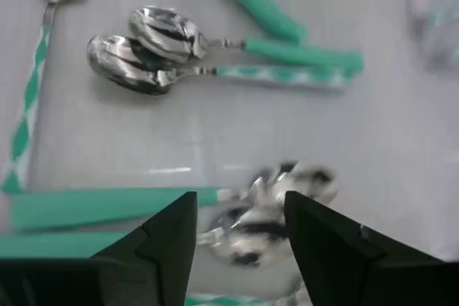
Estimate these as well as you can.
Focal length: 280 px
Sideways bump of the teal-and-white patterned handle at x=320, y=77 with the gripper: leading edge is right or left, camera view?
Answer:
Right
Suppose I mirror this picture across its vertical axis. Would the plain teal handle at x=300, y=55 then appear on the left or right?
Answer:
Left
